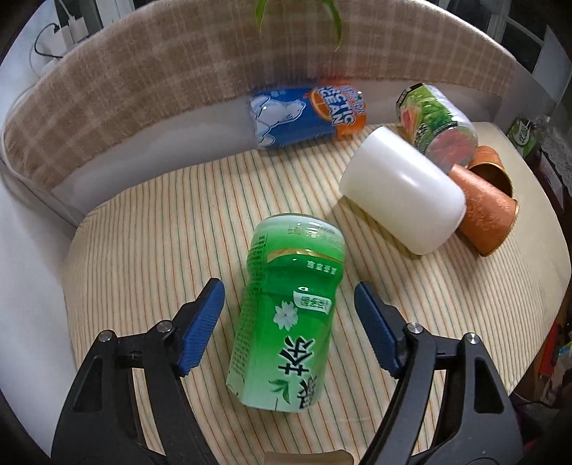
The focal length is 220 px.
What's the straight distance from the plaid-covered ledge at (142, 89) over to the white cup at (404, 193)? 24.8cm
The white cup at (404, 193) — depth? 14.4cm
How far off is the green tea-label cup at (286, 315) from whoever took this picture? 11.1cm
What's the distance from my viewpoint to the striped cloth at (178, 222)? 20.1cm
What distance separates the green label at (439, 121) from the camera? 17.1cm
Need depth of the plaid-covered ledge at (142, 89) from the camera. 14.6cm
